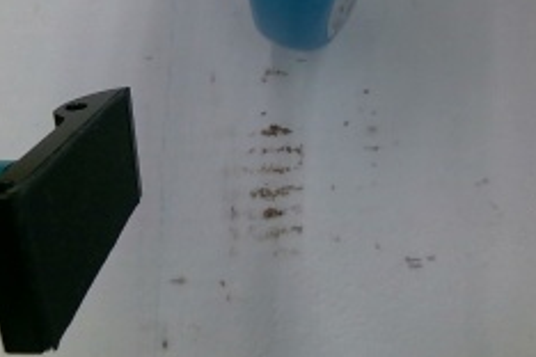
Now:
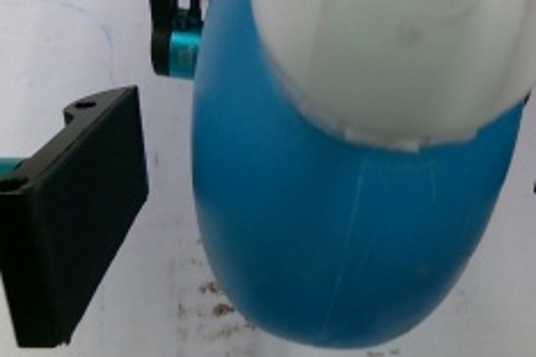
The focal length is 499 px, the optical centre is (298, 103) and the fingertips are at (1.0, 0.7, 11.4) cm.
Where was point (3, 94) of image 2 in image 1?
[76, 19]
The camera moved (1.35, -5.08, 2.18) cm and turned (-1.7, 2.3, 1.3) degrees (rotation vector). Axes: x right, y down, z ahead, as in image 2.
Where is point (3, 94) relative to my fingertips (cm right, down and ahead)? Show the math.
Same point in image 1: (76, 19)
Lens distortion: small
With the camera's turn undone = (76, 19) rotated by (1.7, -2.3, -1.3) degrees = (48, 7)
Disparity in y = 7 - 94 = -87 px
Pixels from centre = 7 - 103 = -96 px
Depth = (focal length * move down - pixels from centre * move ahead) / disparity = (499 * (-5.08) - (-96) * 2.18) / (-87) = (-2534.92 - (-209.28)) / (-87) = -2325.64 / (-87) = 26.7 cm
Right of the camera = (x - centre x) * depth / focal length = (3 - 298) * 26.7 / 499 = -15.8 cm
Down from the camera = (y - centre y) * depth / focal length = (94 - 103) * 26.7 / 499 = -0.5 cm
Offset = (right, down, depth) - fingertips = (-15.8, -0.5, 26.7) - (1.0, 0.7, 11.4) = (-16.8, -1.2, 15.3) cm
If I closed now, would that point be between the fingertips? no
